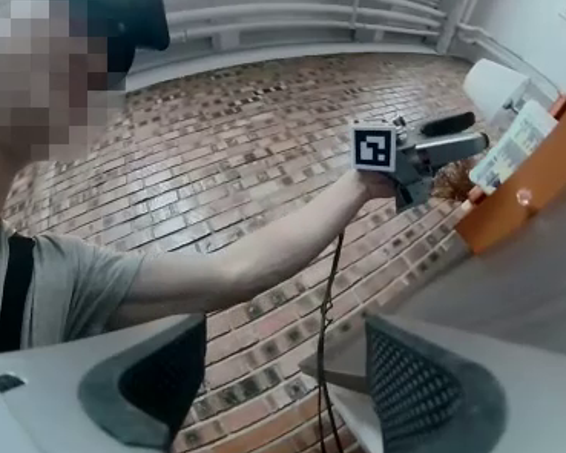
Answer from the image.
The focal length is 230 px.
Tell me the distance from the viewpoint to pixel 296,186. 828 mm.
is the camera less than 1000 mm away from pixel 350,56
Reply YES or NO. NO.
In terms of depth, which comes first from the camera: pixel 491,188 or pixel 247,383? Pixel 491,188.
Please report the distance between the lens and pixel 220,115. 1011 mm.
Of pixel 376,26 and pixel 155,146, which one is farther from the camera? Pixel 376,26.
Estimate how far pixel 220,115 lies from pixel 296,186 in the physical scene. 551 mm.
